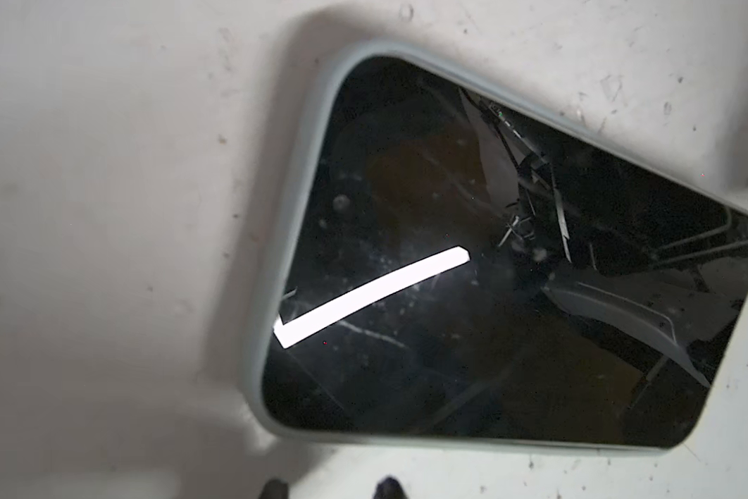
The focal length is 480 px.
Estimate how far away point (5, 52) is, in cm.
7.1
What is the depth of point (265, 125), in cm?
8.9
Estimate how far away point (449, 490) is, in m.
0.126
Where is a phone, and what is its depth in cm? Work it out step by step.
Location: (503, 286)
Edge pixels: (443, 439), (556, 119)
Size in the image = √((556 − 443)² + (439 − 119)²) = 339 px
True size ≈ 7.4 cm
Distance from the camera = focal length × true size ÷ size in the image = 480 × 7.4 ÷ 339 = 10.5 cm
